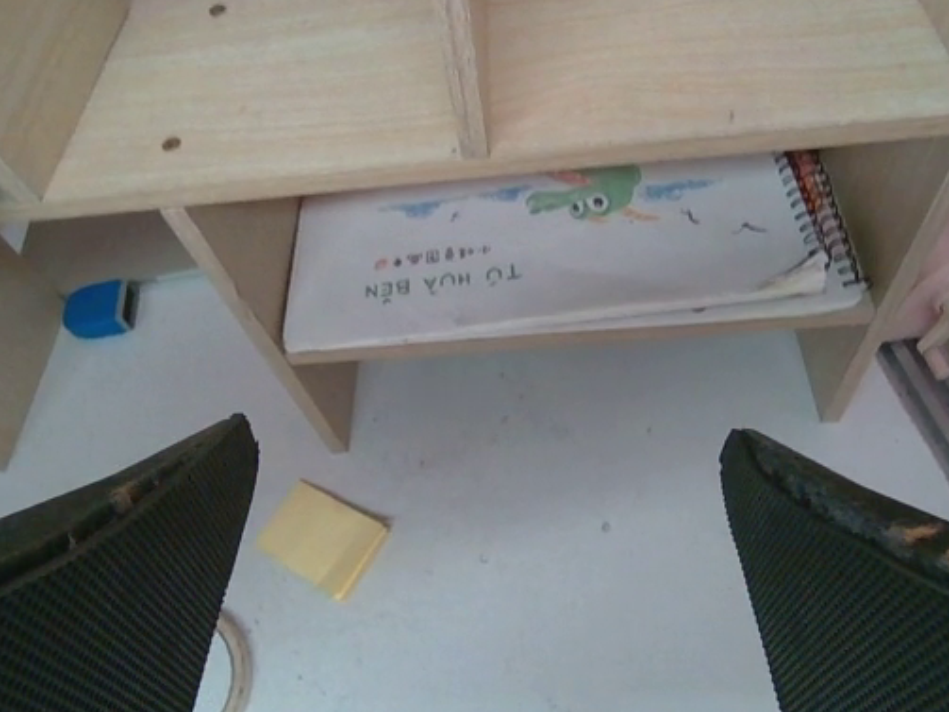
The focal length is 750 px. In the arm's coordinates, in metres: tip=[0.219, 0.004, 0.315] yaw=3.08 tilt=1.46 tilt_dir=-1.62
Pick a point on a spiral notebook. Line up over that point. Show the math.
Spiral notebook: pixel (689, 240)
Spot straight below the gripper: (559, 700)
Error right in the picture ≈ 0.081 m
Error up in the picture ≈ 0.198 m
Picture right, in the arm's axes = (cos(yaw), sin(yaw)) = (cos(3.08), sin(3.08)) = (-0.998, 0.062)
Picture up, in the arm's axes = (-sin(yaw), cos(yaw)) = (-0.062, -0.998)
Move = error right * picture right + error up * picture up = 0.081 * (-0.998, 0.062) + 0.198 * (-0.062, -0.998) = (-0.093, -0.193) m
Target = tip + move = (0.219, 0.004) + (-0.093, -0.193) = (0.126, -0.189) m
Length of the move = sqrt((-0.093)^2 + (-0.193)^2) = 0.214 m
Lined up already (within 0.02 m)? 0.214 >= 0.02, so no
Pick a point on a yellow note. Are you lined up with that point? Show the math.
Yellow note: pixel (323, 539)
Spot straight below the gripper: (559, 700)
Error right in the picture ≈ -0.145 m
Error up in the picture ≈ 0.093 m
Picture right, in the arm's axes = (cos(yaw), sin(yaw)) = (cos(3.08), sin(3.08)) = (-0.998, 0.062)
Picture up, in the arm's axes = (-sin(yaw), cos(yaw)) = (-0.062, -0.998)
Move = error right * picture right + error up * picture up = -0.145 * (-0.998, 0.062) + 0.093 * (-0.062, -0.998) = (0.139, -0.102) m
Target = tip + move = (0.219, 0.004) + (0.139, -0.102) = (0.358, -0.098) m
Length of the move = sqrt(0.139^2 + (-0.102)^2) = 0.172 m
Lined up (within 0.02 m)? 0.172 >= 0.02, so no
